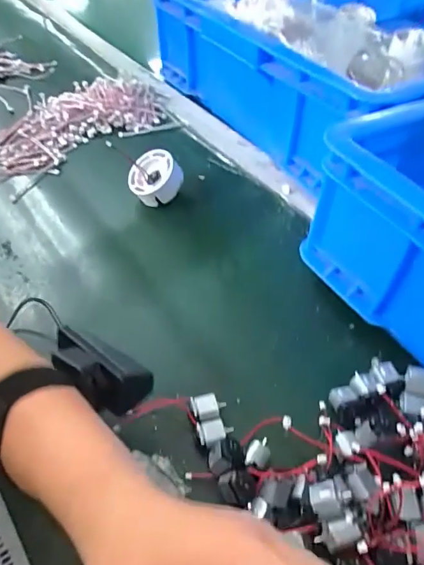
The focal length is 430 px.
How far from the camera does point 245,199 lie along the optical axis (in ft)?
1.568

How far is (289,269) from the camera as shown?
0.410m

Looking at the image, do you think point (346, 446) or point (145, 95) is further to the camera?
point (145, 95)

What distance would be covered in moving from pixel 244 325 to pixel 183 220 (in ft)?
0.471

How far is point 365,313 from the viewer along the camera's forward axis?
0.349 metres

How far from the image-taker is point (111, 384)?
26.1 cm

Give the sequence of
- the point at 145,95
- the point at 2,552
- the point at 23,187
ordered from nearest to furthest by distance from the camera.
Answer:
the point at 2,552 < the point at 23,187 < the point at 145,95

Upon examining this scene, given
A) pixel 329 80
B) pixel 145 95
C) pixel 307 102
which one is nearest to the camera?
pixel 329 80

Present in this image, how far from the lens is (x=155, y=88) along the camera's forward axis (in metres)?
0.629

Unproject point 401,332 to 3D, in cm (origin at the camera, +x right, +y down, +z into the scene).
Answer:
(14.8, 4.0, 33.7)

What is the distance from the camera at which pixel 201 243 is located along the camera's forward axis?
45.1 centimetres

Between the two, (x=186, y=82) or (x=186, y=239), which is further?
(x=186, y=82)

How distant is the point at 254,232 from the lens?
1.468 ft

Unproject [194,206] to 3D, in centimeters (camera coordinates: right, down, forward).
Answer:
(-2.0, -8.4, 48.4)

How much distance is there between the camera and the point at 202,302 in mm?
413

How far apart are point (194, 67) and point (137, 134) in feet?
0.444

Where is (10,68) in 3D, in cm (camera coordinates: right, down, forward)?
(-30.3, -32.0, 66.4)

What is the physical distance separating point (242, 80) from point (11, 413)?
0.449 m

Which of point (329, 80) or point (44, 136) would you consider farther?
point (44, 136)

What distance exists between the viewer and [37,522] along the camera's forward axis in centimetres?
27.4

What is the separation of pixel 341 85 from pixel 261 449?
0.308 meters

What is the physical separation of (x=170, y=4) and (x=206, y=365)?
46.9 centimetres

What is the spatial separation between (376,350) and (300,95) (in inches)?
10.12
